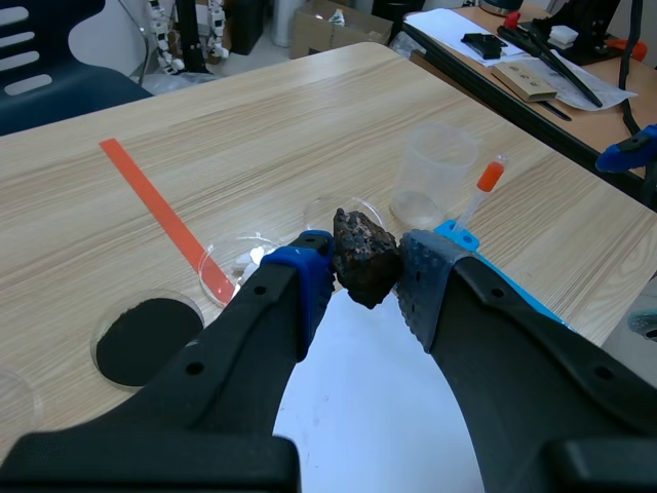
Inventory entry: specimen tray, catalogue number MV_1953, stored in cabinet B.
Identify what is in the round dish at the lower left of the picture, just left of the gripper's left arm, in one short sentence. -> It is a black, powder-like material.
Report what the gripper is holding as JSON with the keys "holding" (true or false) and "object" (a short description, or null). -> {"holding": true, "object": "dark, rough rock"}
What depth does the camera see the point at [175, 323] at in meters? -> 0.345 m
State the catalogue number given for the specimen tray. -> MV_1953
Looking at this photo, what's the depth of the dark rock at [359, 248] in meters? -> 0.135 m
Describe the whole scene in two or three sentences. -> A black two-jaw gripper reaches over a light wooden table that has clear round dishes, a clear plastic cup, a white sheet and a strip of orange tape on it. Behind the table are a dark blue chair on the left and a cardboard box on the floor. A second desk at the upper right holds papers and assorted tools.
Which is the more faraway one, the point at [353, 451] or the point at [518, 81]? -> the point at [518, 81]
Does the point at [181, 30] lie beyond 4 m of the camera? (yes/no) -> no
